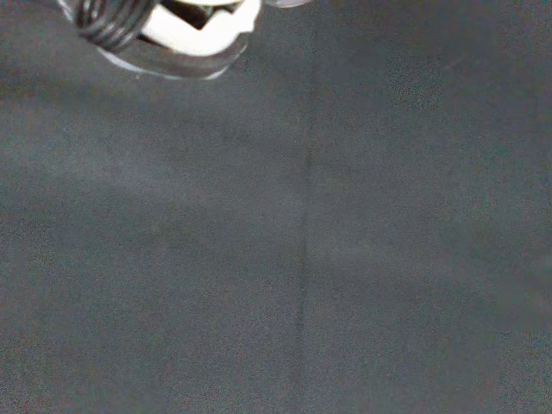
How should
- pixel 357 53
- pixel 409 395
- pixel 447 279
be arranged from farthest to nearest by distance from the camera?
pixel 357 53, pixel 447 279, pixel 409 395

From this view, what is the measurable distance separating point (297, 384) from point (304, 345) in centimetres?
2.2

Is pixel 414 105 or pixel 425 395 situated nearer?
pixel 425 395

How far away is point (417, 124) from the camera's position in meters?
0.40

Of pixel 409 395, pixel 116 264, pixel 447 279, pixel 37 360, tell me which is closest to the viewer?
pixel 37 360

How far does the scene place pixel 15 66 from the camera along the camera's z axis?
0.30 m

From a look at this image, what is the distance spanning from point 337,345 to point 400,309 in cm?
5.3

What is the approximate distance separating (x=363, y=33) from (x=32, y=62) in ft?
0.78

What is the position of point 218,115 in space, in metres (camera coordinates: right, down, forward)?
(-0.038, -0.059, 0.337)

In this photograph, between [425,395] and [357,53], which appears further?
[357,53]

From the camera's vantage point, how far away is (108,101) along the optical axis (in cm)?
31.1

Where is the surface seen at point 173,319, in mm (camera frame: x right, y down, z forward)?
(-56, 60, 284)

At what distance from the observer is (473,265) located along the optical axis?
0.38 metres

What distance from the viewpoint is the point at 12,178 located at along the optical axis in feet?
0.91

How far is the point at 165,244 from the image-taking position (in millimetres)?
295

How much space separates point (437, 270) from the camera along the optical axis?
0.36 meters

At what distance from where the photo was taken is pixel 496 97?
17.54 inches

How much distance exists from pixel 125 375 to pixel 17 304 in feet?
0.20

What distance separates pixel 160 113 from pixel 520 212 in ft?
0.92

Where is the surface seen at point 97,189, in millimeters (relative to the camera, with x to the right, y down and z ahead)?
(-100, -10, 291)

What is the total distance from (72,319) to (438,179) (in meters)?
0.27

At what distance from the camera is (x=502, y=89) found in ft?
1.48

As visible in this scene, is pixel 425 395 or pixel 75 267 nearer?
pixel 75 267
